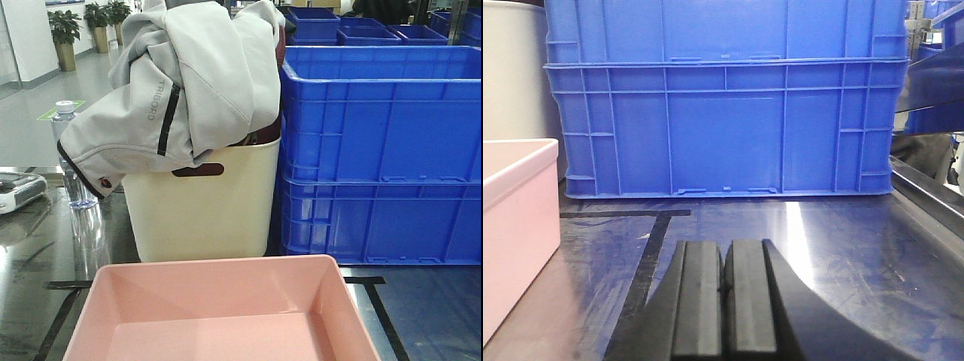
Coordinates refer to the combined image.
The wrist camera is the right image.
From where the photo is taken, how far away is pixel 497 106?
0.43 metres

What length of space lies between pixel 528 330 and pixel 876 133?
1.374ft

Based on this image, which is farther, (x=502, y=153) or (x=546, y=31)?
(x=546, y=31)

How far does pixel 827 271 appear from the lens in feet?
1.05

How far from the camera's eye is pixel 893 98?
1.504ft

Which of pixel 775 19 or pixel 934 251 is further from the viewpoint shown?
pixel 775 19

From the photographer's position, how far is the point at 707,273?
0.09 metres

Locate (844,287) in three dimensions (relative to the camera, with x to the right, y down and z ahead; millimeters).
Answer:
(98, 96, 298)

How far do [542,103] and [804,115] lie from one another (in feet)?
1.07

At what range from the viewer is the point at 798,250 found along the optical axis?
35.6 cm

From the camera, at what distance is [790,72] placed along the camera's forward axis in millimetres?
447

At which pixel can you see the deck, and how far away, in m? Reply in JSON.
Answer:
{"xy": [844, 249], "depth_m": 0.359}

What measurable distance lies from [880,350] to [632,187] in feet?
1.44

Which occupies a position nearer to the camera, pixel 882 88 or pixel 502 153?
pixel 502 153

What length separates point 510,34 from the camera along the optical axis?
41.9 cm

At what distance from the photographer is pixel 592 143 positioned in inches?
17.91

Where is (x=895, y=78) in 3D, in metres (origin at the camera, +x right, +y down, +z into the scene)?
(0.210, -0.108, 0.452)

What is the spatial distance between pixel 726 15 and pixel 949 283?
35.0 cm
